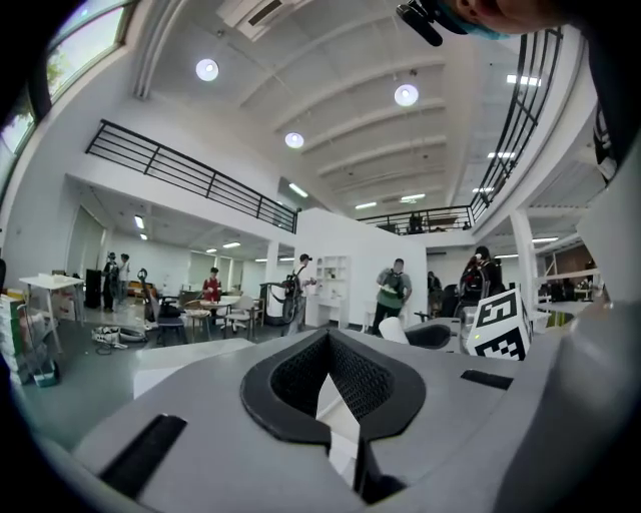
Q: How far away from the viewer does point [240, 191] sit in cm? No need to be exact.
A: Its depth is about 348 cm.
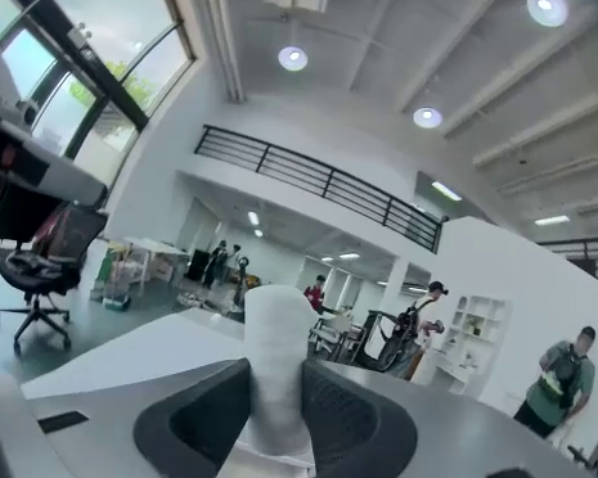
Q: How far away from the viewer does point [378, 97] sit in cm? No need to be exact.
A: Its depth is about 443 cm.
